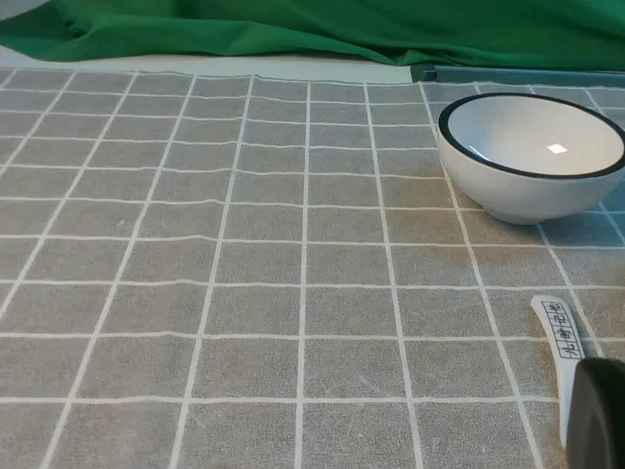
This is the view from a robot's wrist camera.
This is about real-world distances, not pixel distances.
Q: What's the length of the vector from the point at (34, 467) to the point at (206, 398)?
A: 6.7 centimeters
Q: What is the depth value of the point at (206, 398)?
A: 28.9 centimeters
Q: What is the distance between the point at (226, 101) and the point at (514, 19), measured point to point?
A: 27.2 centimeters
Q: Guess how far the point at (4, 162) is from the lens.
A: 44.0 centimeters
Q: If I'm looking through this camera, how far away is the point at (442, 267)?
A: 36.5 centimeters
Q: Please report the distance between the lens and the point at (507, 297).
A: 34.6 centimeters
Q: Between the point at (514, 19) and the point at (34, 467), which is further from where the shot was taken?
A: the point at (514, 19)
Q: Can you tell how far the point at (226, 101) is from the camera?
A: 52.6 centimeters
